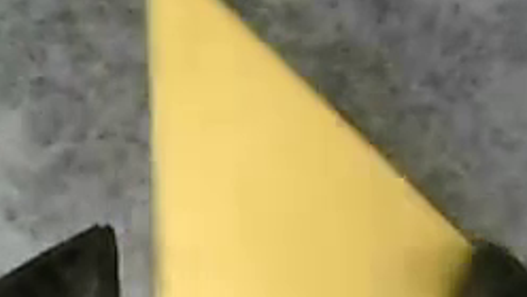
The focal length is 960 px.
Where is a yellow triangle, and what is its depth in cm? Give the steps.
Position in the image: (309, 270)
Endpoints: (157, 284), (458, 277)
Size in pixels = √((458 - 157)² + (284 - 277)²) = 301 px
Physical size ≈ 3.5 cm
Distance = focal length × physical size / size in pixels = 960 × 3.5 / 301 = 11.2 cm
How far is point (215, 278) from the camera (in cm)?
11.2
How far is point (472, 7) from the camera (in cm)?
11.6
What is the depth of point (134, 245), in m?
0.133
